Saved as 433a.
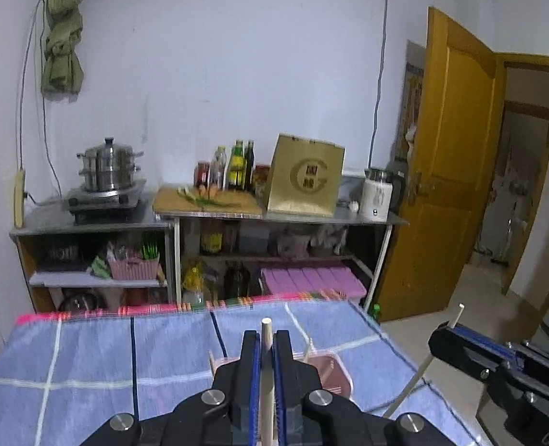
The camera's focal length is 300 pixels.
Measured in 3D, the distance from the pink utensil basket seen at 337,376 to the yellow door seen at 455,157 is 163.5 centimetres.
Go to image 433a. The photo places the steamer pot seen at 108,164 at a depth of 108.4 centimetres.
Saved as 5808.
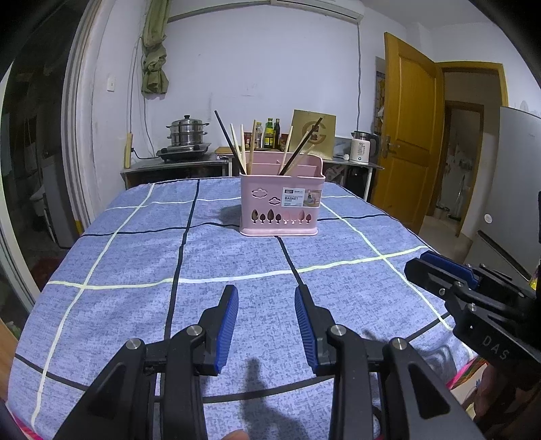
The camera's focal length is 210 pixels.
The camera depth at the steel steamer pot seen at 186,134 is 120.1 centimetres.
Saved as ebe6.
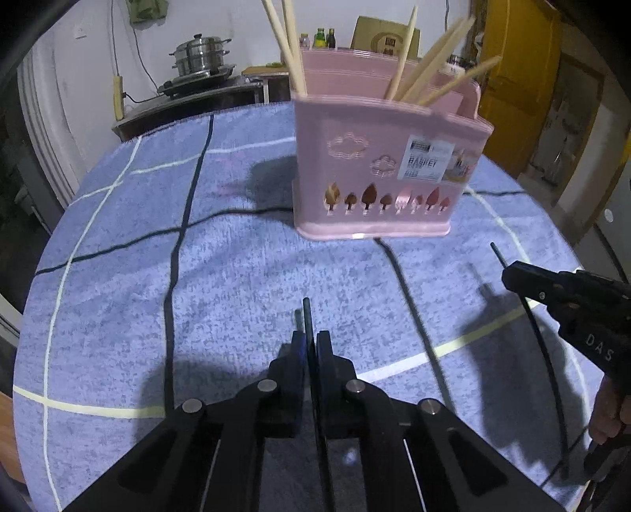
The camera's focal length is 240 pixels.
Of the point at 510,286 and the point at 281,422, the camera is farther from the point at 510,286.
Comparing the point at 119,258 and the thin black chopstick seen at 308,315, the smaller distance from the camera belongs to the thin black chopstick seen at 308,315.
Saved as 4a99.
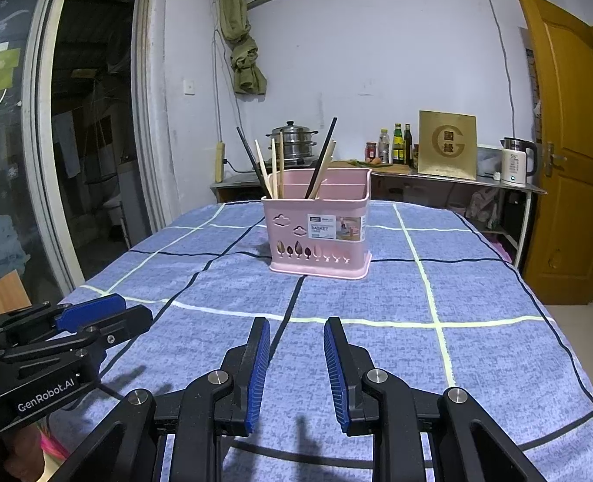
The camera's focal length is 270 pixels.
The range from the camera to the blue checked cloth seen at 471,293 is 28.7 centimetres.
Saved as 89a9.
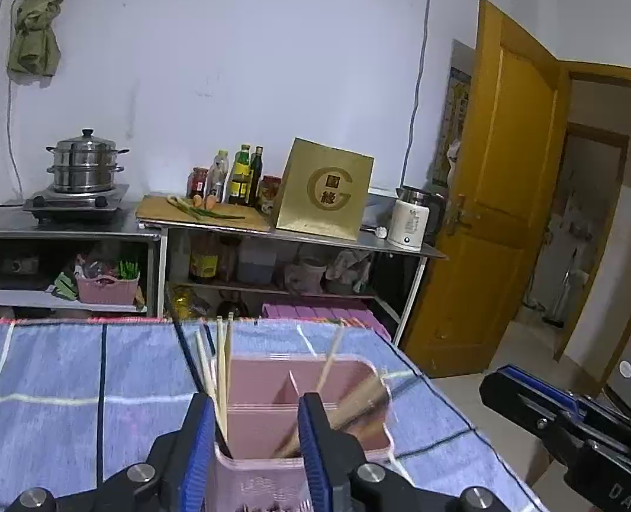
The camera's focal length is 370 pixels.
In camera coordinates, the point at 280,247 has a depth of 163.6 centimetres.
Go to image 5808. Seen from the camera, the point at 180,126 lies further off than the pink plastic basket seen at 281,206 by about 80.3 centimetres.
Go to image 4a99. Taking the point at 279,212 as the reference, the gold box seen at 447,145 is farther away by 67.9 centimetres.
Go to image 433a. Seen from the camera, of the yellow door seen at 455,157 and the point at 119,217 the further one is the yellow door seen at 455,157.
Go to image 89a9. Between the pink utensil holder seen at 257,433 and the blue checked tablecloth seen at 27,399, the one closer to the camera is the pink utensil holder.
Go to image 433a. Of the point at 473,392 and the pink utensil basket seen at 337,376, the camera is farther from the point at 473,392.
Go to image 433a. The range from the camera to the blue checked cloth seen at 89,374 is 36.6 centimetres.
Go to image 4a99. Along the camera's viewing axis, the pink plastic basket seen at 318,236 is 36.0 centimetres out.
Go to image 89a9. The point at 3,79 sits 88.1 centimetres from the camera.
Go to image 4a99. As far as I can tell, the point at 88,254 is 246.1 centimetres from the camera.
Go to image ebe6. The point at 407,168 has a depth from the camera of 14.6 centimetres.
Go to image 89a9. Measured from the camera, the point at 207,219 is 114.2 centimetres away.
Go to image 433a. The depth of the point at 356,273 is 169.1 centimetres.
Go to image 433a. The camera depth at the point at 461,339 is 12.5 centimetres.
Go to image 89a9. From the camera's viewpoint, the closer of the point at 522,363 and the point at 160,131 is the point at 160,131.
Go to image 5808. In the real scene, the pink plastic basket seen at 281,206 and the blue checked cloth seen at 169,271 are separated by 21.0 centimetres, point to point.
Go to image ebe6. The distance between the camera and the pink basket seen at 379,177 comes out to 15.3 centimetres.
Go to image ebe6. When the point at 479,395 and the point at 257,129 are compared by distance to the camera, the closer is the point at 479,395.
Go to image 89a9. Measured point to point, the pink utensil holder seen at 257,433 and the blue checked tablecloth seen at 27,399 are 29.8 centimetres apart.
